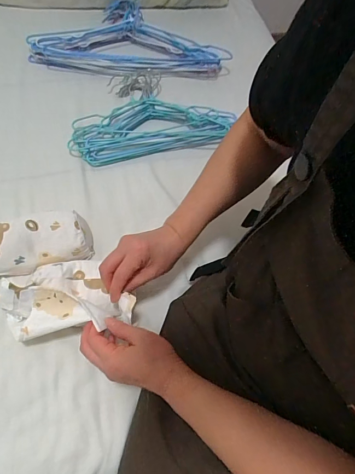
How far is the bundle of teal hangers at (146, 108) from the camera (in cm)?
64.8
